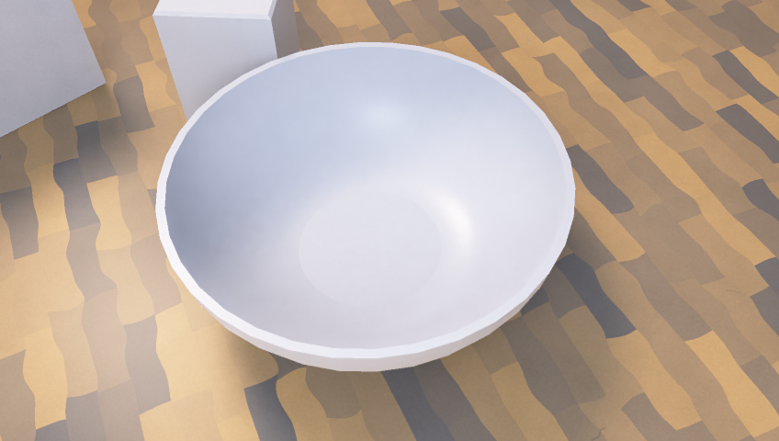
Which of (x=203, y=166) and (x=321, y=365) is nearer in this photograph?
(x=321, y=365)

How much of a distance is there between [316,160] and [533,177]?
93 mm

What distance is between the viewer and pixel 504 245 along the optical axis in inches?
10.45

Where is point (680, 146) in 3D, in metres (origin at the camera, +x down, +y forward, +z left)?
(-0.033, 0.316, -0.131)

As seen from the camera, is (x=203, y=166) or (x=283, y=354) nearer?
(x=283, y=354)

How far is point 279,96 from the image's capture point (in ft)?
0.951

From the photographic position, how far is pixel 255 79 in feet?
0.916

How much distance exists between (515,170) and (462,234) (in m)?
0.033

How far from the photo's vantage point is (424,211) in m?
0.290

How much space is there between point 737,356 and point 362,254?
0.142m

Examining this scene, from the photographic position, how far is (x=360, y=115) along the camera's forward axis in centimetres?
30.3

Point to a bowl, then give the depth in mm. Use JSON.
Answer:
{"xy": [366, 205], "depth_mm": 292}

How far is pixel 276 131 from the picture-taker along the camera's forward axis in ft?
0.961

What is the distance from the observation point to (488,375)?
24.8 centimetres

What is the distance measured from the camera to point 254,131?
28.7 cm

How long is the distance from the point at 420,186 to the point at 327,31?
0.123 meters

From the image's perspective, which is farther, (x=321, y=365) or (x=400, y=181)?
(x=400, y=181)

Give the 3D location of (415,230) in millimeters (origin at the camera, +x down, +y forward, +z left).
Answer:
(4, 284, -11)
